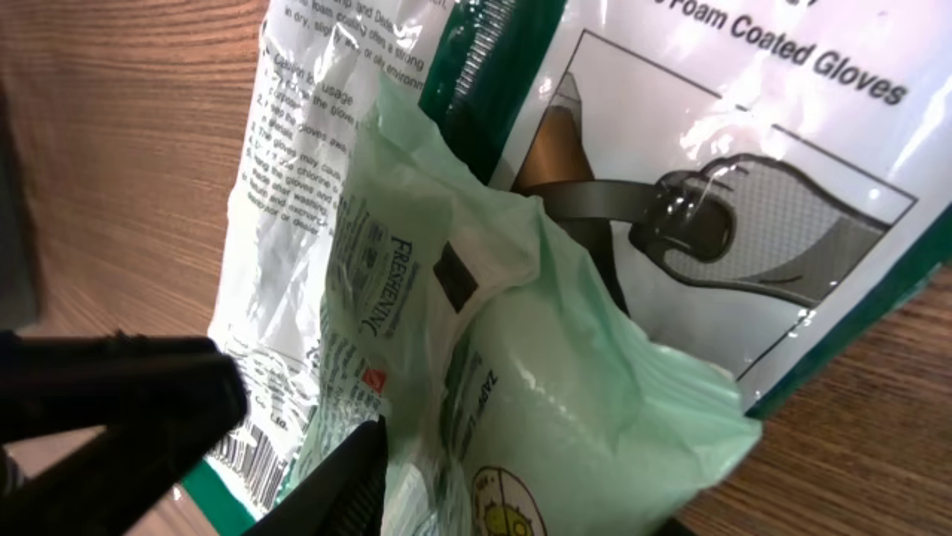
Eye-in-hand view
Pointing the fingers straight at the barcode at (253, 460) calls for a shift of 3 inches to the left and 3 inches down.
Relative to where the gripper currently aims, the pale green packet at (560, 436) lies 0 inches to the right and 1 inch up.
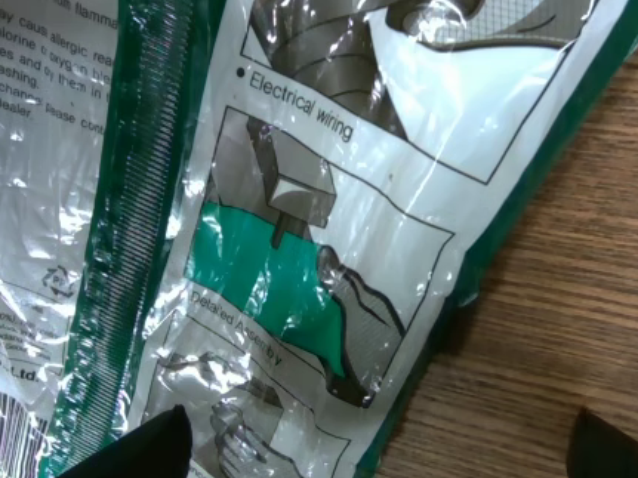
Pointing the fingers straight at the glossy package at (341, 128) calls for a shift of 0 inches to the left and 2 inches up.
